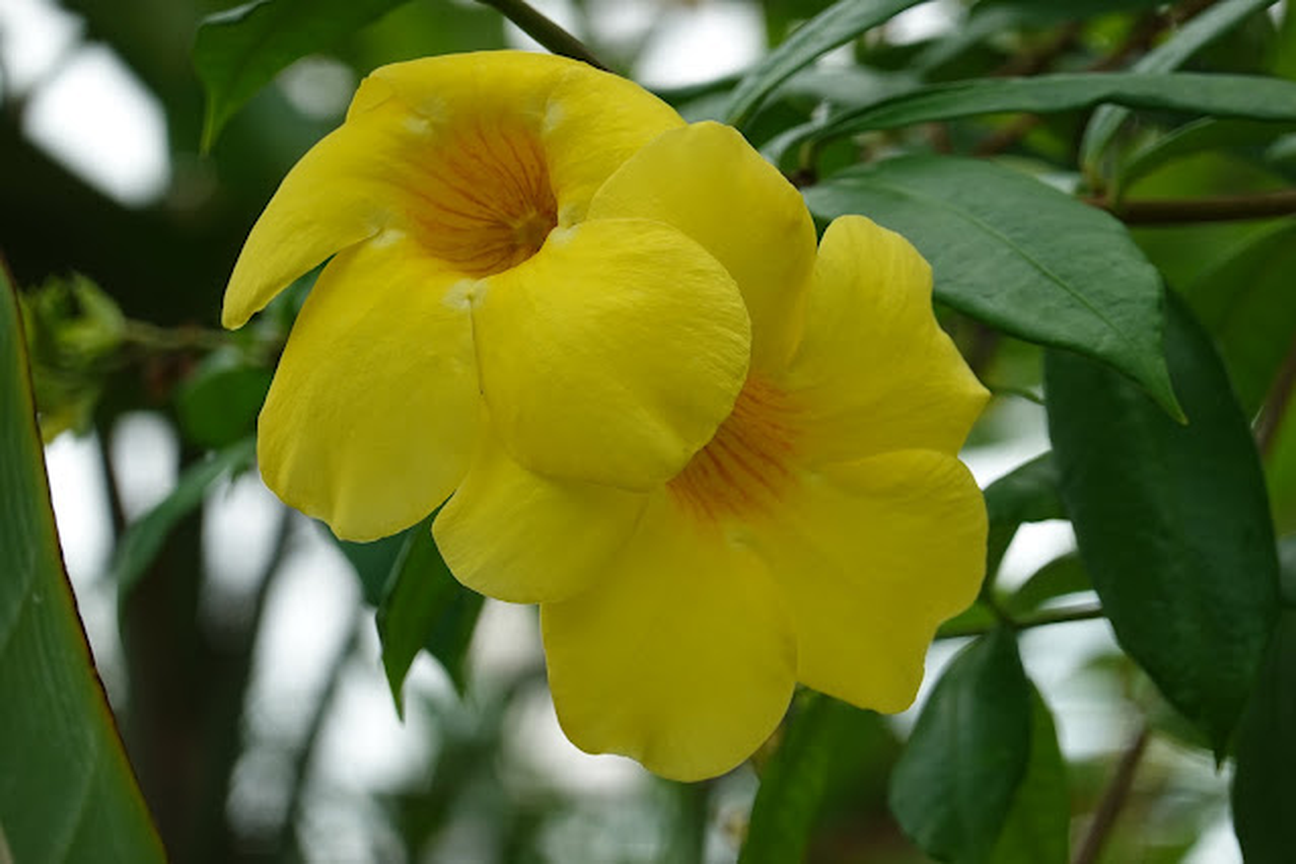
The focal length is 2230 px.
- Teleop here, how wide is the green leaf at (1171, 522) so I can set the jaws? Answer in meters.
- The green leaf at (1171, 522) measures 0.035 metres across.
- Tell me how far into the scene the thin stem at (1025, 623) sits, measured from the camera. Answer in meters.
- From the viewpoint of this photo, the thin stem at (1025, 623) is 0.485 metres away.
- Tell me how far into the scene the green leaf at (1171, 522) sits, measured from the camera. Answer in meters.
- In camera coordinates, the green leaf at (1171, 522) has a depth of 0.409 metres.
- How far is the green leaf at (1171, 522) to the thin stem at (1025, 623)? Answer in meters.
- From the green leaf at (1171, 522) to the thin stem at (1025, 623) it is 0.080 metres.
